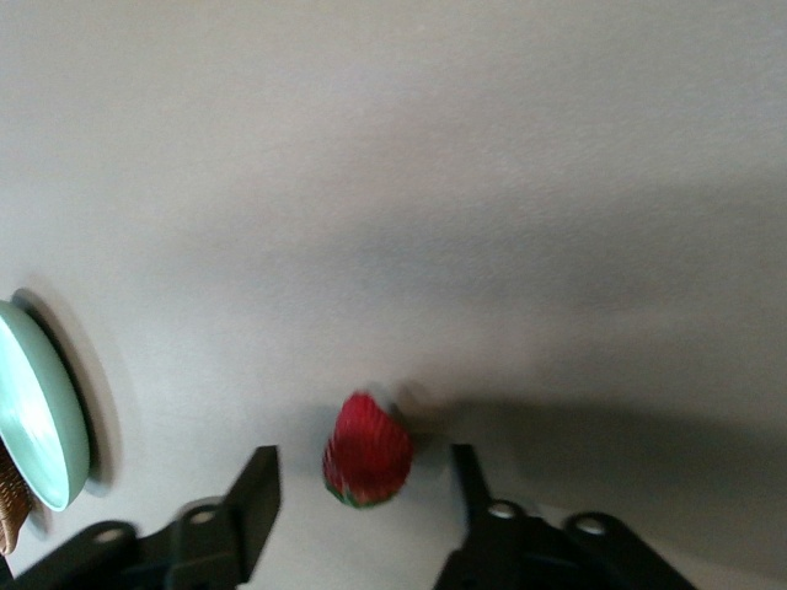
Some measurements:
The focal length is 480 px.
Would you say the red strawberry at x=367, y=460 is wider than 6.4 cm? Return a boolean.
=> false
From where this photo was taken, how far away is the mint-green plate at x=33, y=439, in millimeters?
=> 436 mm
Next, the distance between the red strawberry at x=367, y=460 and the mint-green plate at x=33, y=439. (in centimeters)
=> 43.7 cm
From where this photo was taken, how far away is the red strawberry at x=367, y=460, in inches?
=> 6.1 in
